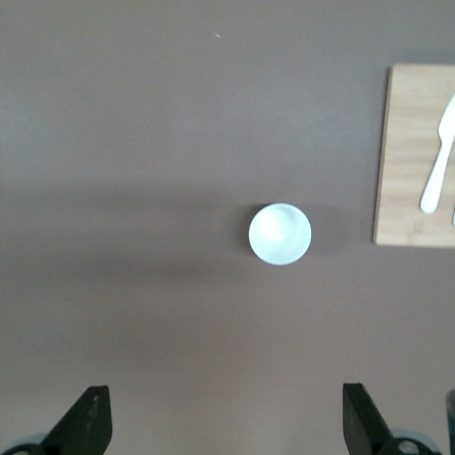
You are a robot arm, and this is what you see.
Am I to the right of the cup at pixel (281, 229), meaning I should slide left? No.
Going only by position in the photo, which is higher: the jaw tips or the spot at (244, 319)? The spot at (244, 319).
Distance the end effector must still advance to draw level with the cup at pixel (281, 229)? About 15.9 inches.
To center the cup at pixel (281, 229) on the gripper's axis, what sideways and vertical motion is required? Right: 2.2 inches / up: 1.5 inches.
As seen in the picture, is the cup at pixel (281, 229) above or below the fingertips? Above.
